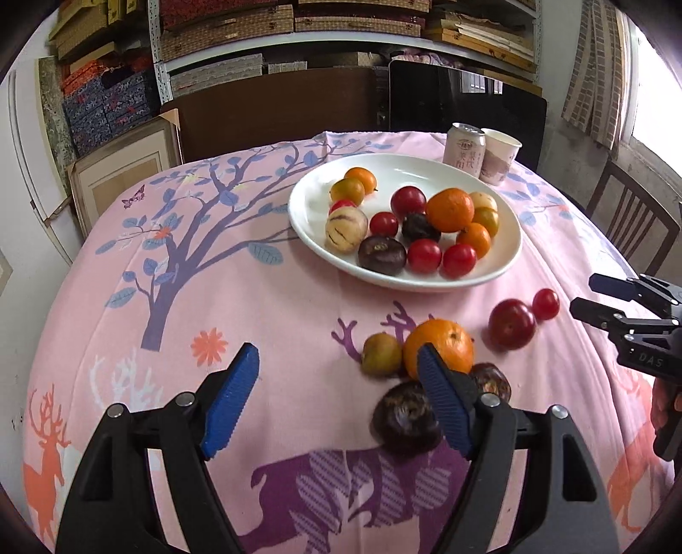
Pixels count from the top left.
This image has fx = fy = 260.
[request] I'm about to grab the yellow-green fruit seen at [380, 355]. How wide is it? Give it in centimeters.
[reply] 2.6 centimeters.
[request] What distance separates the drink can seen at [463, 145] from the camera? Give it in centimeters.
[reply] 31.5 centimeters.
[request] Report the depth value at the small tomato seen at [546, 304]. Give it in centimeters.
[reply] 18.2 centimeters.
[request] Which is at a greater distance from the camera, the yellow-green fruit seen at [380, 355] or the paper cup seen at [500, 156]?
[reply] The paper cup.
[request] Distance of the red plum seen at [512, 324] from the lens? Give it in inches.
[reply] 6.3 inches.
